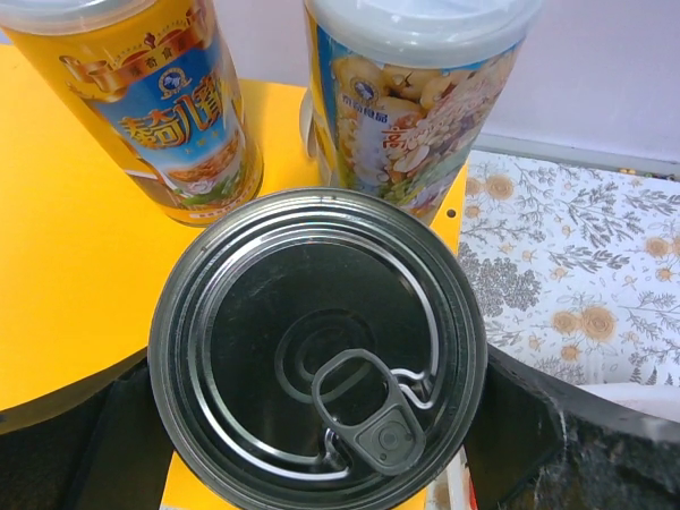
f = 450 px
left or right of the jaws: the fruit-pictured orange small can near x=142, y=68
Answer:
left
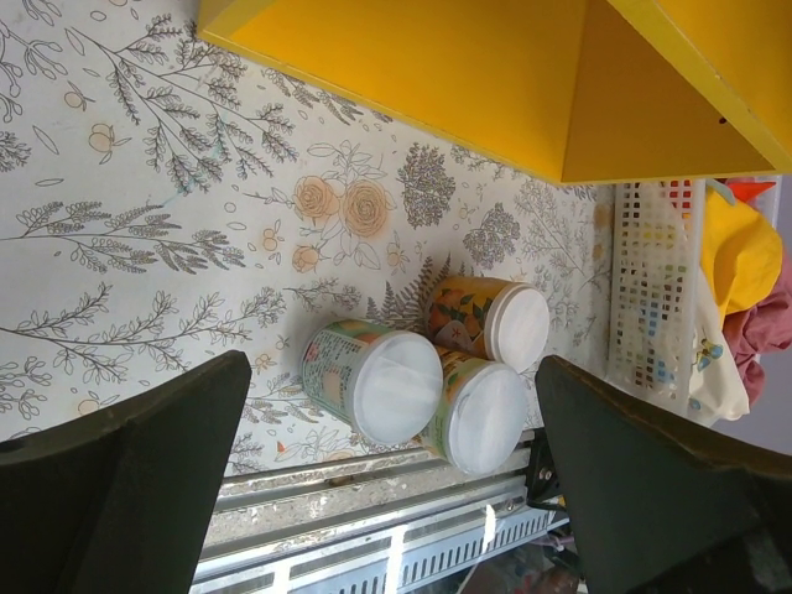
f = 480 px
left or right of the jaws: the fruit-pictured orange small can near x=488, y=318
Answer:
right
